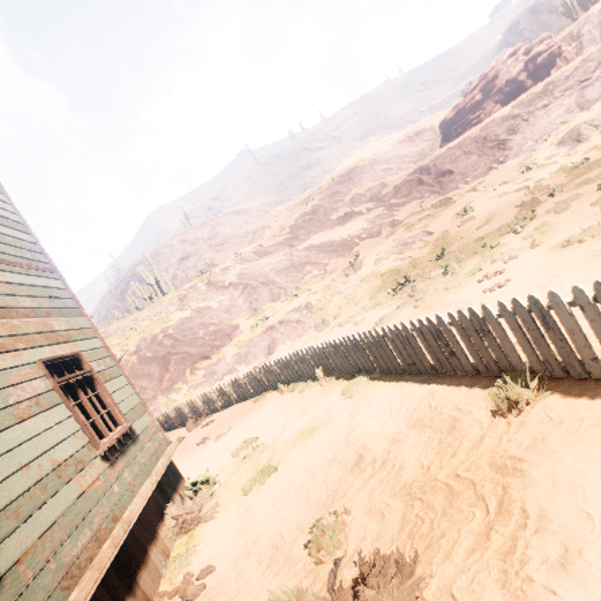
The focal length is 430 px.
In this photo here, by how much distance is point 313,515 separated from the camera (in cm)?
499

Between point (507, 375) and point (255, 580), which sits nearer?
point (255, 580)

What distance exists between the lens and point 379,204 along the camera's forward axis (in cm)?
4342

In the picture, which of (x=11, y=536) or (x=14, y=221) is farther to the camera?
(x=14, y=221)

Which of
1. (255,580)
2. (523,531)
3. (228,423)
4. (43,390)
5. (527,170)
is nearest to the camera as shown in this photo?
(523,531)

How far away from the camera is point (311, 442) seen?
735cm

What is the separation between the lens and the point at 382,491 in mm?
4639

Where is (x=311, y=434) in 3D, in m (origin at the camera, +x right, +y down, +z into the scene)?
(0.22, 2.43, 7.71)

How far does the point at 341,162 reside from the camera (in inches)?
2958

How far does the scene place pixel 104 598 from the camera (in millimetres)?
4560

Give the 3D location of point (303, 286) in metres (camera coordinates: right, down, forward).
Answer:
(0.31, -0.98, 30.47)

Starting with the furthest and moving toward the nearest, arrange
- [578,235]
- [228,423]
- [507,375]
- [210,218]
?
[210,218] → [228,423] → [578,235] → [507,375]

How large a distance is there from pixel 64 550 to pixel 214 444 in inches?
291

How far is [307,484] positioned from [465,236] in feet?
55.4

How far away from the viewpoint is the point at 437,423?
5.31 metres

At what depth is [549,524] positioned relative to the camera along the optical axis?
114 inches

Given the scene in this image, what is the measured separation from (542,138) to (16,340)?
38323mm

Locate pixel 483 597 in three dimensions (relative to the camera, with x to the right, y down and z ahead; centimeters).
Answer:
(117, 190, 265)

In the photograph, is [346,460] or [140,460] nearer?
[346,460]

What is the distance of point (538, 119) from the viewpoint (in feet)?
117

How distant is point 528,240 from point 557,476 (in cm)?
1080

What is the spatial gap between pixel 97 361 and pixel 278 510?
426cm

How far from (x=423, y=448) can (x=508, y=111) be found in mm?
42023
